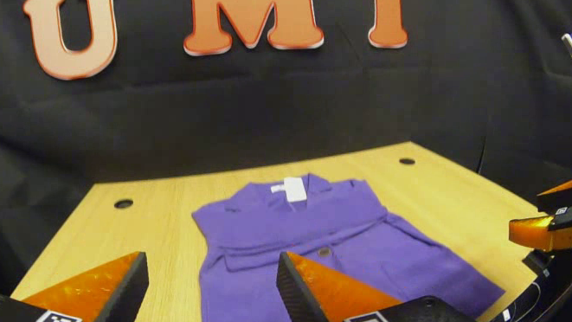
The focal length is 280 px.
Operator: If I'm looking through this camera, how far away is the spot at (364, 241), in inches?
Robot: Maybe 19.6 in.
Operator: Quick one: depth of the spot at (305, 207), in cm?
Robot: The camera is 63.7 cm from the spot at (305, 207).
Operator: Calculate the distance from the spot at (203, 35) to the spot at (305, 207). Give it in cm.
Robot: The distance is about 53.1 cm.
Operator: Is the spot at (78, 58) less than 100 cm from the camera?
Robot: yes
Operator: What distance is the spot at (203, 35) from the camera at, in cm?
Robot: Maybe 59.3 cm.
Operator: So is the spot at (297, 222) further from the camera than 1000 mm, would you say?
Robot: no
